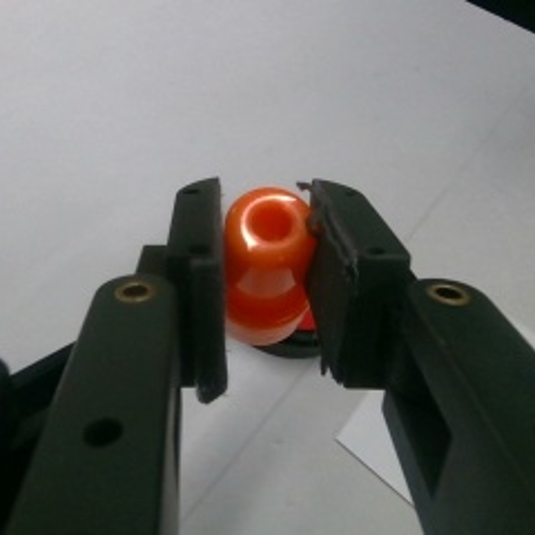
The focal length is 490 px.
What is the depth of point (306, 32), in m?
0.356
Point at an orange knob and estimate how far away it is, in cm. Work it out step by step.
Position in the image: (268, 239)
Edge pixels: (270, 188), (270, 342)
Span in pixels = 342 - 188 = 154 px
Physical span ≈ 3.5 cm
Distance from the camera = focal length · physical span / span in pixels = 490 · 3.5 / 154 = 11.1 cm
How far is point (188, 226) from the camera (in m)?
0.090
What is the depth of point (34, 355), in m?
0.173
